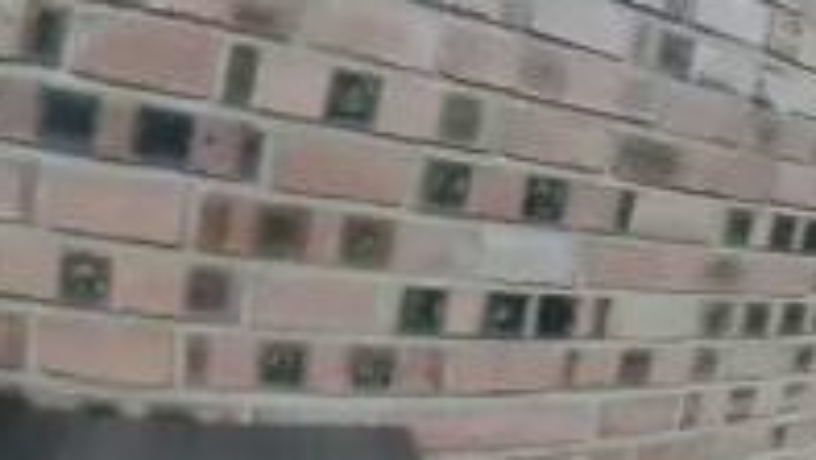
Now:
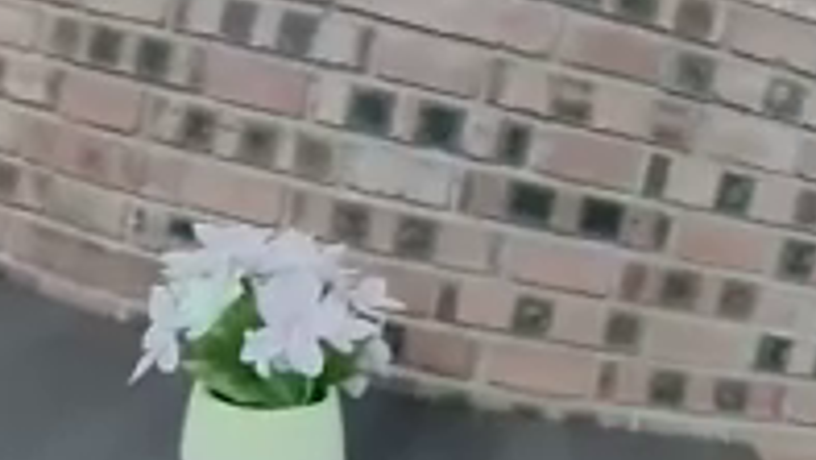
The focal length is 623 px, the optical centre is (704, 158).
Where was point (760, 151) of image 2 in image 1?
[389, 42]
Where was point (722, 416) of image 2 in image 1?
[363, 394]
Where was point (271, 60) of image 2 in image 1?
out of view
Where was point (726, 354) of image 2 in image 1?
[358, 314]
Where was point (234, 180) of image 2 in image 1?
out of view
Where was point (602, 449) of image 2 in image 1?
[194, 455]
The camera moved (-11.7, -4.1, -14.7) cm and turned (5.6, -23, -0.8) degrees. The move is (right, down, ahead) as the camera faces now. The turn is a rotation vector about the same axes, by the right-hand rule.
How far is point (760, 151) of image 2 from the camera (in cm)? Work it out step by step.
In image 1: (389, 42)
Lens distortion: too large to triangulate
Depth: about 72.1 cm
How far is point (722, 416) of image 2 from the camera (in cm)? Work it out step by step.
In image 1: (363, 394)
Lens distortion: too large to triangulate
Depth: about 72.7 cm
